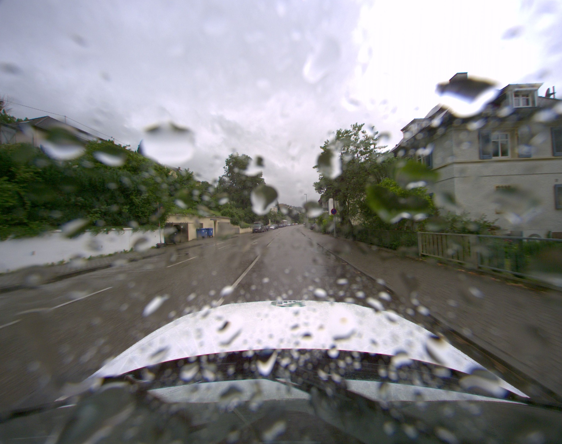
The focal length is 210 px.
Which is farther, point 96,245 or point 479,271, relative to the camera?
point 96,245

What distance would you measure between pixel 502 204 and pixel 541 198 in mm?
2112

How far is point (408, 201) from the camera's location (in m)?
9.15

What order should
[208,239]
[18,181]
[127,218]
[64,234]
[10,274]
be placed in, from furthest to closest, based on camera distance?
[208,239], [127,218], [64,234], [18,181], [10,274]

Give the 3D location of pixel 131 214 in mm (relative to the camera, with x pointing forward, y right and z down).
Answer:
(14614, -10631, -435)

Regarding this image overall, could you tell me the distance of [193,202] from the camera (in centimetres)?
2969

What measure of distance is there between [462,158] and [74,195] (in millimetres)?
20075

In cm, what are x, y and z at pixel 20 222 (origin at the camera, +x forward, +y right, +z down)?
(858, -1080, 8)

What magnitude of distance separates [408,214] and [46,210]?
54.9 ft

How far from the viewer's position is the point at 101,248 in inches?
471

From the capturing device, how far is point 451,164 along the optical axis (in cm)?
1109

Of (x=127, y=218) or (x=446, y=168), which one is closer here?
(x=446, y=168)

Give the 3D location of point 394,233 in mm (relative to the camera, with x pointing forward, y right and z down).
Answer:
(10294, 5371, 608)

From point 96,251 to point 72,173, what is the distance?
4150mm

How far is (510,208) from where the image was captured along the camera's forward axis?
10.9 m

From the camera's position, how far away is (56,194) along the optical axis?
9992mm

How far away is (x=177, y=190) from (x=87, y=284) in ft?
67.5

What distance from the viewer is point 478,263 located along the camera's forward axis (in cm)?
560

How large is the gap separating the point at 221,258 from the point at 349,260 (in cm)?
570

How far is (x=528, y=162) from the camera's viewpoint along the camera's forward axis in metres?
10.8

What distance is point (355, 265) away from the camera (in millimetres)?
7429

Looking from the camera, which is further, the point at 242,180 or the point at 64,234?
the point at 242,180

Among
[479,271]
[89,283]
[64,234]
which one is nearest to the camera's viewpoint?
[479,271]
